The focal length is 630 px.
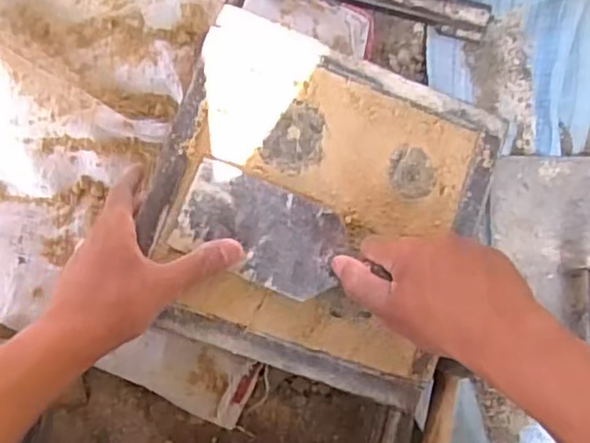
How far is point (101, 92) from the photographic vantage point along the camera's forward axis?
55.7cm

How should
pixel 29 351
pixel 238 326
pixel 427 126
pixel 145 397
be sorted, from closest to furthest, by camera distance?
pixel 29 351
pixel 238 326
pixel 427 126
pixel 145 397

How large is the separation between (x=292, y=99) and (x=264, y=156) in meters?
0.05

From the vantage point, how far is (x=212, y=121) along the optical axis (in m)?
0.46

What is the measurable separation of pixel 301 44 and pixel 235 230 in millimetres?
148

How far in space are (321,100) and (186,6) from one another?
0.18 metres

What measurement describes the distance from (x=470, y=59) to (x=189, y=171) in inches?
12.70

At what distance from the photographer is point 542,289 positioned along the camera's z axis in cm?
59.7

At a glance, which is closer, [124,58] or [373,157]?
[373,157]

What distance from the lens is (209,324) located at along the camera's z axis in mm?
439

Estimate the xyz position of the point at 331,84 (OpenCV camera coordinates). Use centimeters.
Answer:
(2.7, -10.1, 47.5)

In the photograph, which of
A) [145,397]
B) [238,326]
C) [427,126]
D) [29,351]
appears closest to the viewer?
[29,351]

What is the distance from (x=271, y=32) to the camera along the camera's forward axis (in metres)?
0.47

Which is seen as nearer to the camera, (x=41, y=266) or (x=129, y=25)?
(x=41, y=266)

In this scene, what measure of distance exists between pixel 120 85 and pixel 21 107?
8.8 cm

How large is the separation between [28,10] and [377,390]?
17.04 inches

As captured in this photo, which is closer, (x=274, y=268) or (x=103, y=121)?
(x=274, y=268)

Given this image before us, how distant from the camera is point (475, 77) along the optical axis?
618 mm

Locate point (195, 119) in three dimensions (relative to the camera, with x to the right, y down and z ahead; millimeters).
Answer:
(-71, -73, 455)

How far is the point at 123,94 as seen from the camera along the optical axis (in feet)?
1.84

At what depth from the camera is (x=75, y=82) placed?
1.816 ft

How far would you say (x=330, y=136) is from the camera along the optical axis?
47.2 centimetres

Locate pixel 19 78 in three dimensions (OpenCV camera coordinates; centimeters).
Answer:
(-21.9, -11.3, 50.4)
